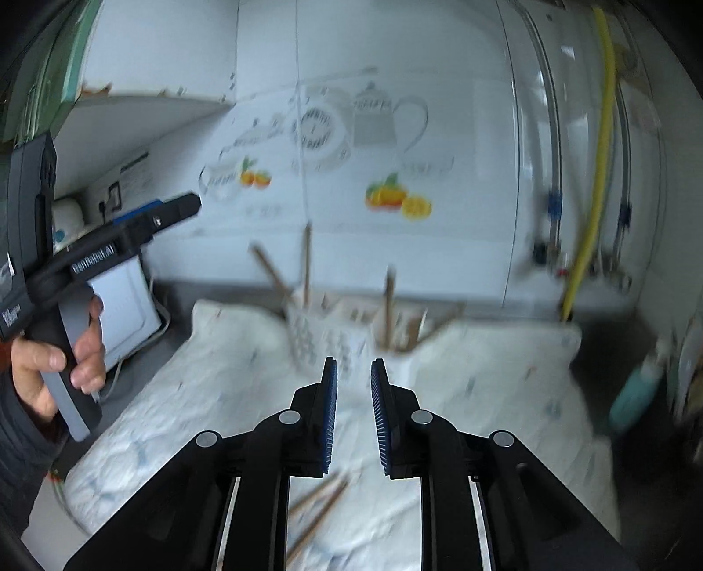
Estimate the distance from the camera to the cloth at pixel (197, 395).
A: 8.2 cm
B: 17.9 cm
C: 38.7 cm
D: 3.8 cm
C
Estimate the distance from the camera to the basket at pixel (325, 343).
A: 21.0 cm
B: 36.2 cm
B
Estimate the distance from the camera to the point at (414, 211).
A: 37.8 cm
B: 23.8 cm
A
Estimate the distance from the camera to the point at (196, 265).
A: 108.1 cm
B: 54.4 cm
B
Estimate the distance from the camera to the point at (406, 520).
A: 10.3 cm
B: 21.3 cm
C: 4.9 cm
B
Estimate the distance from the camera to the point at (448, 495).
A: 1.7 cm
B: 8.0 cm
C: 4.7 cm
D: 2.8 cm
C
